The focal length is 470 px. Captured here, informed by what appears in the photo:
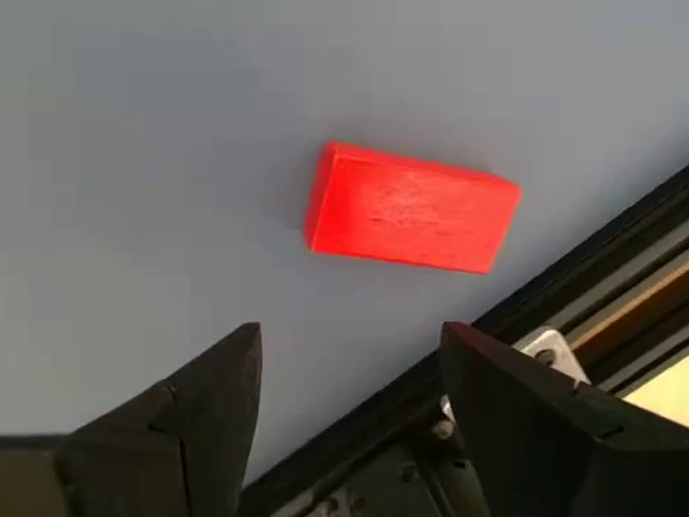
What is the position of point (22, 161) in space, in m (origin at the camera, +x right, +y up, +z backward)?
(-0.077, 0.023, -0.104)

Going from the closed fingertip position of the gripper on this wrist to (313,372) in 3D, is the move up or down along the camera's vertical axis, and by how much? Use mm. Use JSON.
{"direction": "down", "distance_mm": 21}

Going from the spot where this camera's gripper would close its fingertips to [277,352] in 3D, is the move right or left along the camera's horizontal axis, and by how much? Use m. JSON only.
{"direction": "left", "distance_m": 0.024}

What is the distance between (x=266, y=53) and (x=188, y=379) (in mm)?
78

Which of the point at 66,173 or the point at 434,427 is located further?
the point at 434,427

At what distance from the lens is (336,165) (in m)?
0.112

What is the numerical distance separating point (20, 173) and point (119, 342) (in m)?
0.056

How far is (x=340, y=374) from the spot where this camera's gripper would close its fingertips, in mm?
63

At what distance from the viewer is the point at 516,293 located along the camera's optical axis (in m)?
0.172

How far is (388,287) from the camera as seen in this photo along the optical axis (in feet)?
0.511

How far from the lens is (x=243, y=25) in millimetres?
106

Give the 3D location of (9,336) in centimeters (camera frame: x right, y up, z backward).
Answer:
(-9.5, -2.2, -12.3)

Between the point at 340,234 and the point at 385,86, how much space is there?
4.1cm

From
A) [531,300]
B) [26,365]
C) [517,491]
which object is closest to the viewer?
[517,491]

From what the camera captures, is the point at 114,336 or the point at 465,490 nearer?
the point at 114,336

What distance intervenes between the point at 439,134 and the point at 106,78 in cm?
8.8

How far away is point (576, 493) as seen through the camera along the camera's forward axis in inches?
2.48

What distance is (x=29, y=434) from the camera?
0.457 feet

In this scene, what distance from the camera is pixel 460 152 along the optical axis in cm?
13.9

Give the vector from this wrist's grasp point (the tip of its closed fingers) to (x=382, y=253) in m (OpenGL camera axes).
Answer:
(0.008, 0.021, -0.018)

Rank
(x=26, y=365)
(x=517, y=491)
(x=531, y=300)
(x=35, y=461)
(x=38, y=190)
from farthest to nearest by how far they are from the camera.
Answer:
(x=531, y=300) → (x=26, y=365) → (x=38, y=190) → (x=517, y=491) → (x=35, y=461)

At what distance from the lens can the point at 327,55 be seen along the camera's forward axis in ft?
0.378

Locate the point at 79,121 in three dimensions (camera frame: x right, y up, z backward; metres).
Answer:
(-0.062, 0.032, -0.104)

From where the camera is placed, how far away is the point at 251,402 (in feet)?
0.299

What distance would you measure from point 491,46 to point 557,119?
0.034 m

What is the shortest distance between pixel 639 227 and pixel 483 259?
0.216 ft

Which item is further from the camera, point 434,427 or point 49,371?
point 434,427
